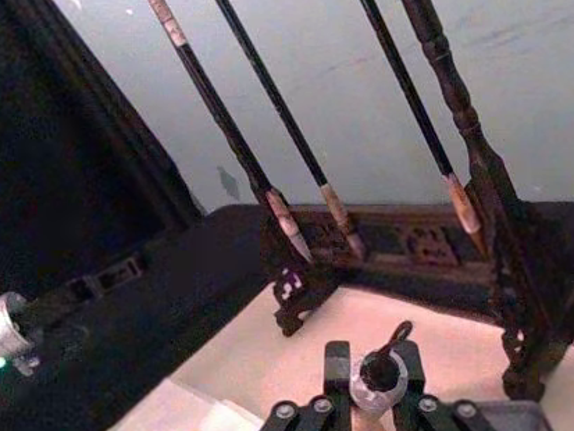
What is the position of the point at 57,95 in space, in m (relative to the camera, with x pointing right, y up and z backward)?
(-0.440, 0.234, -1.095)

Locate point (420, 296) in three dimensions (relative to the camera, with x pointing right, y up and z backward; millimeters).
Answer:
(113, -68, -456)

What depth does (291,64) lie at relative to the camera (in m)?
0.641

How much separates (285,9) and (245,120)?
253 millimetres

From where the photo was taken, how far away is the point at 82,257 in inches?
43.54

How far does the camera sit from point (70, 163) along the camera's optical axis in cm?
110.1

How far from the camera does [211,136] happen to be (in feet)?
3.089

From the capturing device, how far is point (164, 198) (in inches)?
46.03

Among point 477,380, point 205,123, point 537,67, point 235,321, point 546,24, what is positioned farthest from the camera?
point 205,123

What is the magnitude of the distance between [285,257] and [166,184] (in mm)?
706

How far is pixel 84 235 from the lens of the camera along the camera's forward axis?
1107mm

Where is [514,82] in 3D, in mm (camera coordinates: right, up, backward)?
(187, 109, -427)

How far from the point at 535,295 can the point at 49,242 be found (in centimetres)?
96.4

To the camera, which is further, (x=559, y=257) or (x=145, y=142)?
(x=145, y=142)

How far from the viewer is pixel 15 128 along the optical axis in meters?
1.053

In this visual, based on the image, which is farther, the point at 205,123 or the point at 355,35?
the point at 205,123

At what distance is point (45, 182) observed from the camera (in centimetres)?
107.6

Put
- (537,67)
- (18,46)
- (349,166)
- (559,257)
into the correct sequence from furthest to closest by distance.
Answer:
(18,46) → (349,166) → (537,67) → (559,257)

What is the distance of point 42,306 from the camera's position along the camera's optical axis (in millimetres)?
516

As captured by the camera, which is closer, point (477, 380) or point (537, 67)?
point (477, 380)

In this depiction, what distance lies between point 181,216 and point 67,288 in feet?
2.231

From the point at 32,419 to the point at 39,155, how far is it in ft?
1.817

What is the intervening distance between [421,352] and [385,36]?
23.7cm
